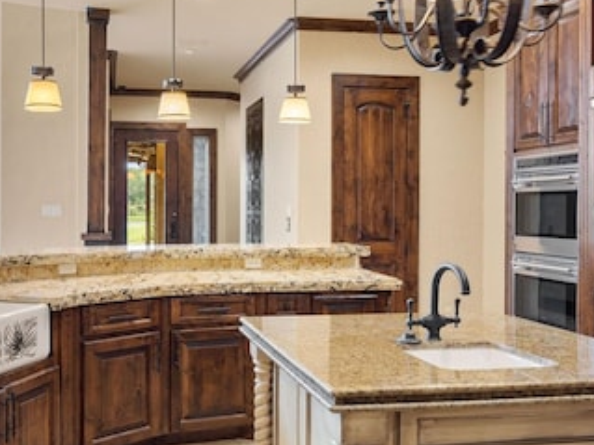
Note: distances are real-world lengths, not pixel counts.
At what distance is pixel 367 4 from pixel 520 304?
2451 millimetres

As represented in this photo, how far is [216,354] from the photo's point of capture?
3547 mm

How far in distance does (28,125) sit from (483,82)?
383 centimetres

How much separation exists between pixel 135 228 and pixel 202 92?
6.86ft

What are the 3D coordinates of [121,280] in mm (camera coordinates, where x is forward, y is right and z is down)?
(3543, -976, 321)

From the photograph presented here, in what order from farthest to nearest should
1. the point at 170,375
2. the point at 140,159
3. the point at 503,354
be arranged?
the point at 140,159 → the point at 170,375 → the point at 503,354

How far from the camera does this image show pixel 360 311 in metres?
3.79

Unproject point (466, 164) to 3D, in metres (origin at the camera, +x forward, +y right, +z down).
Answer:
(5.81, 1.42, -0.49)

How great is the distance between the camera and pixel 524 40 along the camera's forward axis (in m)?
2.28

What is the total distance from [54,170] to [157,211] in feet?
12.4

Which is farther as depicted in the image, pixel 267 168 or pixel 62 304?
pixel 267 168

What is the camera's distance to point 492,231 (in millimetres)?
5782

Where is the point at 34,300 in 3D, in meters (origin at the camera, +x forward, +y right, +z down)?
(2.83, -1.19, 0.35)

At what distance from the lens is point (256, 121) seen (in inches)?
283

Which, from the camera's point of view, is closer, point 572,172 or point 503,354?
point 503,354

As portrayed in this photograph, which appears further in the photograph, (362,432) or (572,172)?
(572,172)

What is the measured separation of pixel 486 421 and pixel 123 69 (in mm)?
6660

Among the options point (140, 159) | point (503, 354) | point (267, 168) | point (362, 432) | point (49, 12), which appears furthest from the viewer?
point (140, 159)

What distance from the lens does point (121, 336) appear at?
322cm

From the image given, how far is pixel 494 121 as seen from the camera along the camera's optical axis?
18.8 ft

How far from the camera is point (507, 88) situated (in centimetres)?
463

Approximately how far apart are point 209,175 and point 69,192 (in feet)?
12.6

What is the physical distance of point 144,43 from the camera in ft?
20.5
